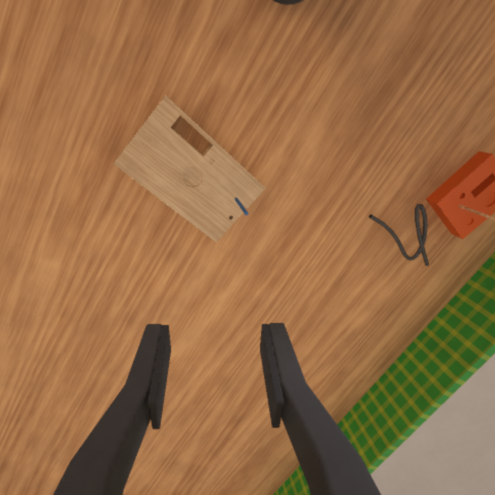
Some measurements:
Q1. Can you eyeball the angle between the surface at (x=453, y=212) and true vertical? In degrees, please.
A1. about 89°

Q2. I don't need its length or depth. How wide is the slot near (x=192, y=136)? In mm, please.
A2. about 19 mm

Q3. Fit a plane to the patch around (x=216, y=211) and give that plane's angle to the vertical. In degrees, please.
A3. about 90°

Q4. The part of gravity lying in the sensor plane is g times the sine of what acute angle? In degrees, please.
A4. about 29°

